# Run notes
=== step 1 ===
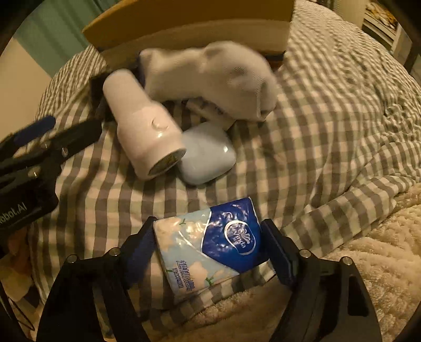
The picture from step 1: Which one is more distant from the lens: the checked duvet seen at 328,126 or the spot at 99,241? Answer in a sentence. The checked duvet seen at 328,126 is farther.
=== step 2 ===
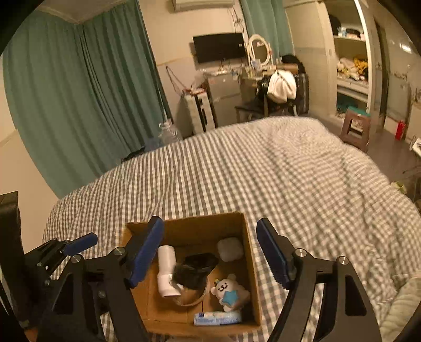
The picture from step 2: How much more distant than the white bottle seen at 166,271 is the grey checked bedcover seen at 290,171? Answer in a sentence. Depth difference is 209 millimetres.
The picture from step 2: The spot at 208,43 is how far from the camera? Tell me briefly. Around 1655 millimetres.
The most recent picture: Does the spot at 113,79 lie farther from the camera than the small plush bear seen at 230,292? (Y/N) Y
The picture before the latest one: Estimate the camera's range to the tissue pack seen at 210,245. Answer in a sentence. The tissue pack seen at 210,245 sits about 94 millimetres away.
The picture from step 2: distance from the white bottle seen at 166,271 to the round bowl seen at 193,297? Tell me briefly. Best guess: 82 millimetres.
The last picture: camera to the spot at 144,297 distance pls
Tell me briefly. About 239 millimetres.
